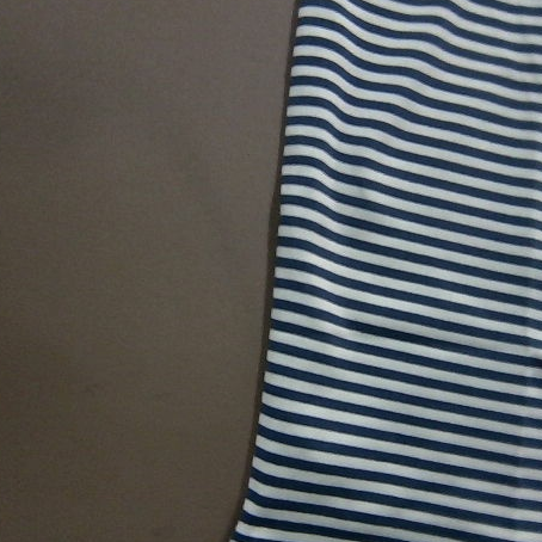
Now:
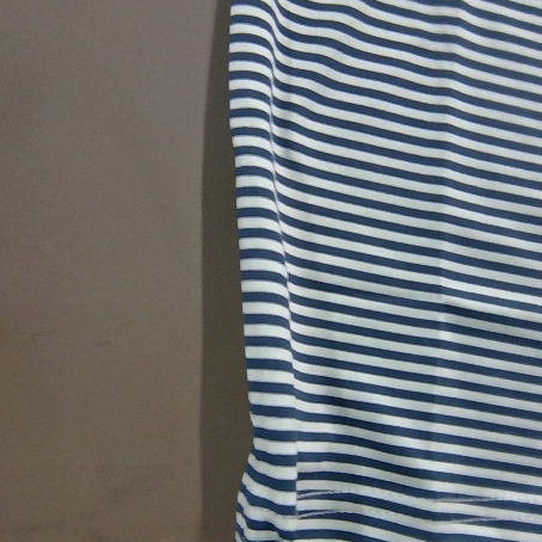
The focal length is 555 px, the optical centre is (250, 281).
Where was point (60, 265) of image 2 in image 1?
[119, 310]
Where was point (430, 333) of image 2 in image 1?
[514, 389]
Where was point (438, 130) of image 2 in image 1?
[526, 168]
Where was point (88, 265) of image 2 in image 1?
[149, 310]
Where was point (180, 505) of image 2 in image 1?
out of view
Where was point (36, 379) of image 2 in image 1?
[91, 432]
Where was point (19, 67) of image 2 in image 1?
[81, 99]
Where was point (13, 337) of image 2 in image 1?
[68, 386]
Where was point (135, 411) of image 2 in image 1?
[196, 469]
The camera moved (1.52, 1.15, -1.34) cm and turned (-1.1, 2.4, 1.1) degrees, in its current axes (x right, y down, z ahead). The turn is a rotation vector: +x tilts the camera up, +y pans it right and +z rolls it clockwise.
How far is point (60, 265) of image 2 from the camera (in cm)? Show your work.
Same point in image 1: (119, 310)
Lens distortion: small
Corrected for the turn = (119, 310) rotated by (1.1, -2.4, -1.1) degrees = (95, 302)
Parallax in y = 302 - 265 = 37 px
Pixels from centre = 302 - 281 = 21 px
Depth = (focal length · move down - pixels from centre · move ahead) / parallax = (555 · 1.15 - 21 · (-1.34)) / 37 = (638.25 - (-28.14)) / 37 = 666.39 / 37 = 18.0 cm
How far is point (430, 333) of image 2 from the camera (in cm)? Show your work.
Same point in image 1: (514, 389)
Lens distortion: small
Corrected for the turn = (514, 389) rotated by (1.1, -2.4, -1.1) degrees = (487, 371)
Parallax in x = 487 - 430 = 57 px
Pixels from centre = 487 - 250 = 237 px
Depth = (focal length · move right - pixels from centre · move ahead) / parallax = (555 · 1.52 - 237 · (-1.34)) / 57 = (843.6 - (-317.58)) / 57 = 1161.18 / 57 = 20.4 cm
